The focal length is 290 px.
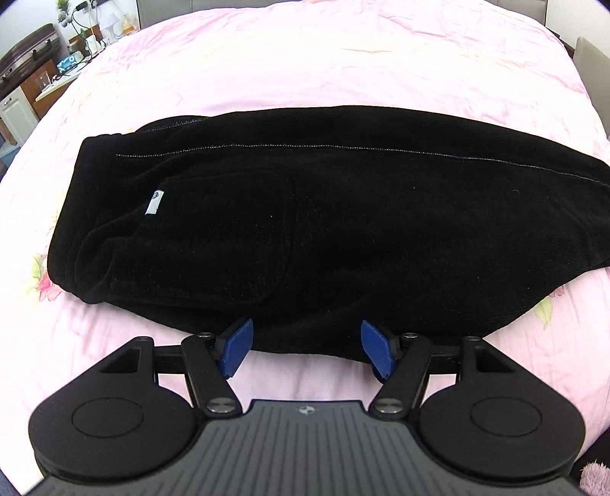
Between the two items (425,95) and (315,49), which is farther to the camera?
(315,49)

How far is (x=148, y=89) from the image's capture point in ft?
1.295

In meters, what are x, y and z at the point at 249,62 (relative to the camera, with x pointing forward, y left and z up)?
(0.400, 0.100, 0.333)

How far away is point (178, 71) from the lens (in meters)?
0.417

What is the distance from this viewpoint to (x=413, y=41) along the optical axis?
0.436 meters

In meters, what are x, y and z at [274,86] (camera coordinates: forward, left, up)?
(0.350, 0.047, 0.240)

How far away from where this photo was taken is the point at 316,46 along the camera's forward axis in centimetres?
41.8

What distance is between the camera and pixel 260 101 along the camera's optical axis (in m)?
0.330

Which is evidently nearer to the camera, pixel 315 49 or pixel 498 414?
pixel 498 414

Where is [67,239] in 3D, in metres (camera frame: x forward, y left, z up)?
(0.220, 0.255, 0.016)

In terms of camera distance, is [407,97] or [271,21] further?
[271,21]

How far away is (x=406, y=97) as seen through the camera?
32.4 cm

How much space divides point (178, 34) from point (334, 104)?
1.972 ft

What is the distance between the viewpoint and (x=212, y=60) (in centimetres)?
42.1

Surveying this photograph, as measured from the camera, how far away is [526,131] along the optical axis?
0.295m

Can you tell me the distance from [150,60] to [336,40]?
442mm

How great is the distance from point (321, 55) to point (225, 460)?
0.524 metres

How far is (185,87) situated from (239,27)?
0.307 meters

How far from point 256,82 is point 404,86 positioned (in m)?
0.217

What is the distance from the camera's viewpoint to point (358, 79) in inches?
13.79

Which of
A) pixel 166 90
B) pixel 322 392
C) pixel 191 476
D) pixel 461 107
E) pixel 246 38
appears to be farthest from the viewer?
pixel 246 38

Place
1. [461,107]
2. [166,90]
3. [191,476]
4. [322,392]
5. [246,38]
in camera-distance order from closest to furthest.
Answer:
[191,476]
[322,392]
[461,107]
[166,90]
[246,38]

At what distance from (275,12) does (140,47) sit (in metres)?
0.398
